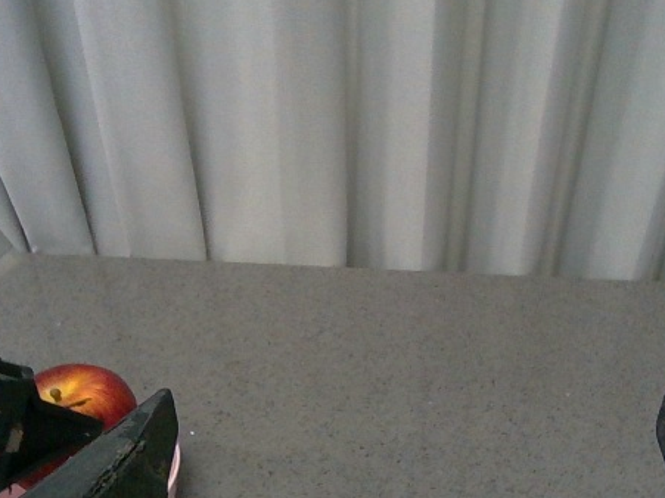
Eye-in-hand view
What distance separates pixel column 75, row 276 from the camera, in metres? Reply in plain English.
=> That's 0.716 metres.
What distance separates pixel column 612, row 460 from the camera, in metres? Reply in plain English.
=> That's 0.443 metres.
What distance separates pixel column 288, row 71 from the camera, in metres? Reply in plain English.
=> That's 0.617 metres.
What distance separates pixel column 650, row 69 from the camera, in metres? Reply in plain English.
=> That's 0.600 metres.
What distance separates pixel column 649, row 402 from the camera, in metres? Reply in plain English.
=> That's 0.500 metres.
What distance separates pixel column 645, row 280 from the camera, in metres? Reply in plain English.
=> That's 0.712 metres.
